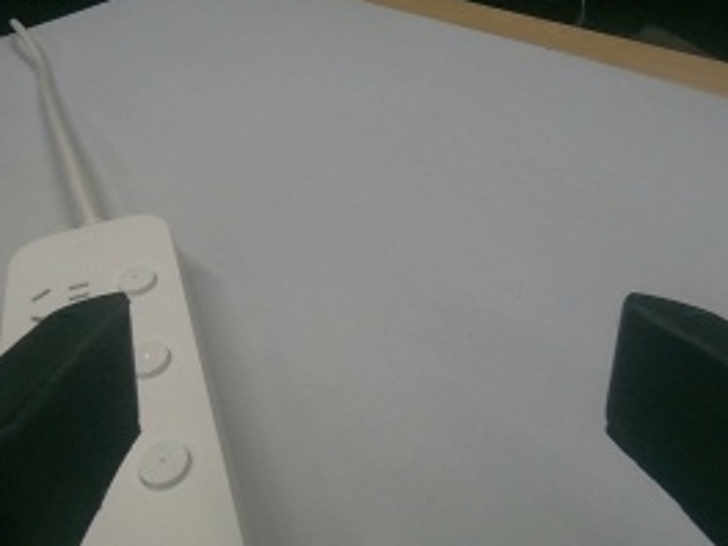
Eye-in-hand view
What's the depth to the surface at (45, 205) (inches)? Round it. Around 13 in.
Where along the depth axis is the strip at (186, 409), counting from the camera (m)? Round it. 0.18 m, roughly.
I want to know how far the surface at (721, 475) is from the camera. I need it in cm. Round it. It's roughly 8 cm from the lens.
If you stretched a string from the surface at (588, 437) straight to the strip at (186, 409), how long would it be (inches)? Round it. Around 5 in, point to point.
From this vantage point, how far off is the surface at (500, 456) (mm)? The camera is 206 mm from the surface at (500, 456).
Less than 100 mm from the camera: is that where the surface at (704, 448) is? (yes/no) yes
